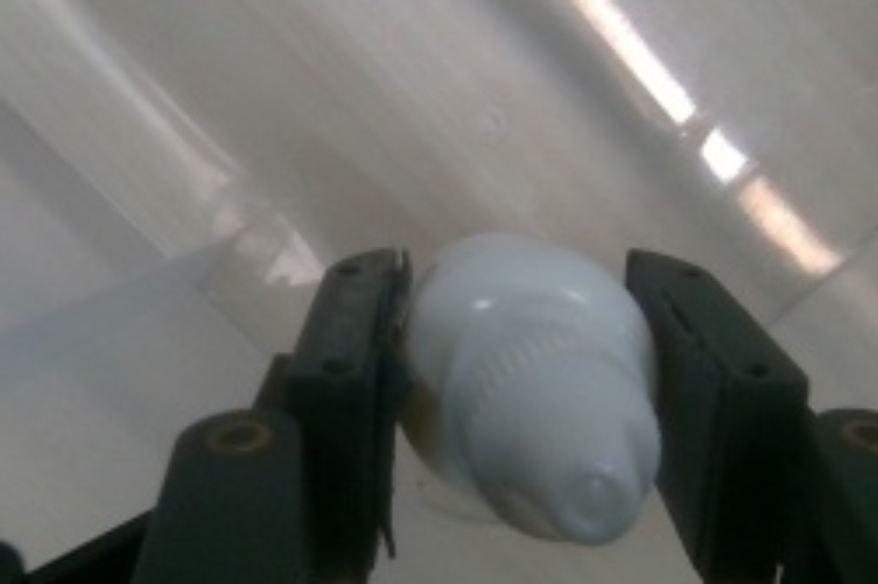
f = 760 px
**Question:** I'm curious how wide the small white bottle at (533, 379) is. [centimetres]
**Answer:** about 2.7 centimetres

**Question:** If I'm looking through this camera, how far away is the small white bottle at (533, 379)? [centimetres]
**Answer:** about 7.5 centimetres

